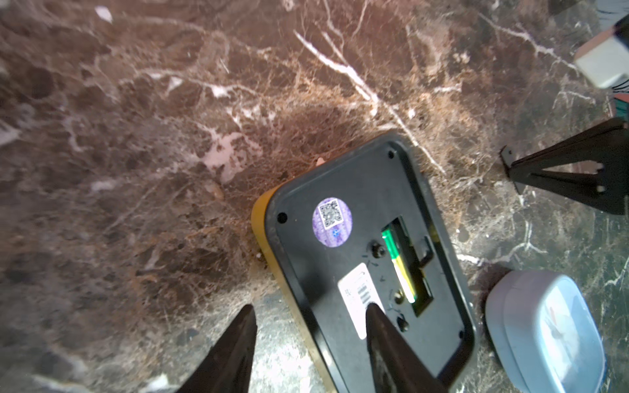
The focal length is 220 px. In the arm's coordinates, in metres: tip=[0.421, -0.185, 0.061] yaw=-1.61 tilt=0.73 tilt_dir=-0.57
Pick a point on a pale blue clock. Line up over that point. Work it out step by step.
Pale blue clock: at (545, 333)
Going straight down, the gripper lands at: (303, 310)
Gap right in the image ≈ 0.210 m
Gap up in the image ≈ -0.047 m
Image right, in the arm's axes = (cos(yaw), sin(yaw)) = (cos(-1.61), sin(-1.61)) = (-0.039, -0.999)
Image up, in the arm's axes = (-sin(yaw), cos(yaw)) = (0.999, -0.039)
Move = gap right × image right + gap up × image up = 0.210 × (-0.039, -0.999) + (-0.047) × (0.999, -0.039) = (-0.055, -0.208) m
Goal = tip + move = (0.421, -0.185) + (-0.055, -0.208) = (0.366, -0.393) m
Distance to move = √((-0.055)² + (-0.208)²) = 0.215 m
Lined up already (within 0.02 m)? 0.215 ≥ 0.02, so no
